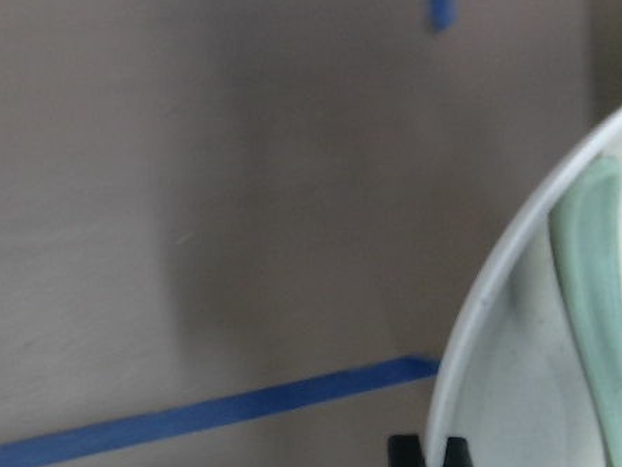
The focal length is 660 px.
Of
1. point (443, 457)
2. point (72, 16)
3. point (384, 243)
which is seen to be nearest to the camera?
point (443, 457)

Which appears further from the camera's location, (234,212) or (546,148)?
(546,148)

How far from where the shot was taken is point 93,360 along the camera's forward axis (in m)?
0.228

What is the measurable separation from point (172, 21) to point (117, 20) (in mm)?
17

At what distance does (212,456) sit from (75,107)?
0.417 ft

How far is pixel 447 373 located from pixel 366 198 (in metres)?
0.103

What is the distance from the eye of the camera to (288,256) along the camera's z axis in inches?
9.37

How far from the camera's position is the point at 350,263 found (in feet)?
0.795

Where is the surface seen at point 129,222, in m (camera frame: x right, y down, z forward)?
(-0.060, -0.004, 0.228)

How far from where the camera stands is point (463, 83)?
248mm

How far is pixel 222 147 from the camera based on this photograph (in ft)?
0.761

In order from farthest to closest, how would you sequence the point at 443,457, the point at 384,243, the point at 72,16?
the point at 384,243 > the point at 72,16 > the point at 443,457

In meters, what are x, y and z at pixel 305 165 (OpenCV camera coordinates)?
(-0.002, -0.024, 0.238)

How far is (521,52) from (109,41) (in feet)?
0.487

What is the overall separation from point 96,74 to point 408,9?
0.110 metres

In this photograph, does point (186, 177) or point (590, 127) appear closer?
point (186, 177)

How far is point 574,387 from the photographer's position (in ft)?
0.593

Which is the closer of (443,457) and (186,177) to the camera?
(443,457)

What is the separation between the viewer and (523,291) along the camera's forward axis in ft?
0.568

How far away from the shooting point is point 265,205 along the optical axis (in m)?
0.236

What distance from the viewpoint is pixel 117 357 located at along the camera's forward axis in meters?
0.229

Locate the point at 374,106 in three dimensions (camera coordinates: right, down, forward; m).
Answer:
(0.023, -0.046, 0.241)

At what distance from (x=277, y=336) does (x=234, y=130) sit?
0.243 ft
